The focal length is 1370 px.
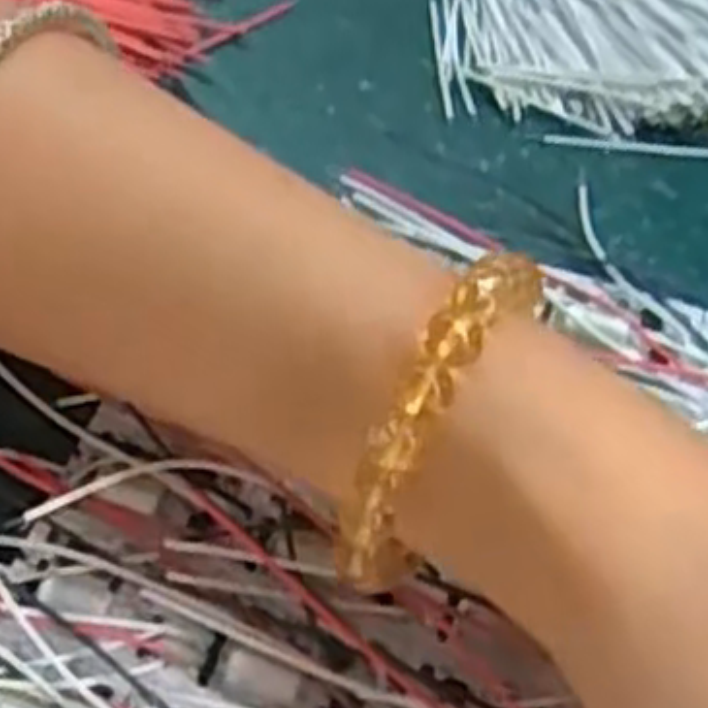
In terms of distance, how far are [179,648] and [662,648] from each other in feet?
0.29

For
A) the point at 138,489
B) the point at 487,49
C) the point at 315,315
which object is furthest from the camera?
the point at 487,49

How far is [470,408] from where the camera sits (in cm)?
18.4

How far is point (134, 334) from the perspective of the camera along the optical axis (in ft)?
0.66

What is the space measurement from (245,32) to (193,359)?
0.500 feet

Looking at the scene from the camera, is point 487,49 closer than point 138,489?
No

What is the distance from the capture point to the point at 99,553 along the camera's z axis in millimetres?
243

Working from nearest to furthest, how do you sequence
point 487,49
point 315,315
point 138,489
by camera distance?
1. point 315,315
2. point 138,489
3. point 487,49

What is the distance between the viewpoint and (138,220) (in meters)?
0.20

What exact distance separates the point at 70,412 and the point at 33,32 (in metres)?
0.08

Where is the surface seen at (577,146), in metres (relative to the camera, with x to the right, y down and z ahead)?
(0.050, -0.047, 0.312)

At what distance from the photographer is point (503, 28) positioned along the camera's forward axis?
331 millimetres

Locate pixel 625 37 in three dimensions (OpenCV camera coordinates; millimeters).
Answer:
(62, -73, 319)

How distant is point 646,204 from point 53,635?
0.519 ft

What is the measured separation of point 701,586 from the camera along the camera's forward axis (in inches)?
7.00

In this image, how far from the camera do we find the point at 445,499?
7.57 inches

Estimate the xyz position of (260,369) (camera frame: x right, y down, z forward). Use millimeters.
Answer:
(-14, 2, 201)

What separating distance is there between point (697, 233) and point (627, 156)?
2.4cm

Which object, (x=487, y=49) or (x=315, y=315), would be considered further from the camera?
(x=487, y=49)

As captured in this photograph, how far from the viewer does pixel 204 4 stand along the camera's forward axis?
339 mm

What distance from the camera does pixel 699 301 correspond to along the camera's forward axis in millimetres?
288

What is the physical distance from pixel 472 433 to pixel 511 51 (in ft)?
0.55
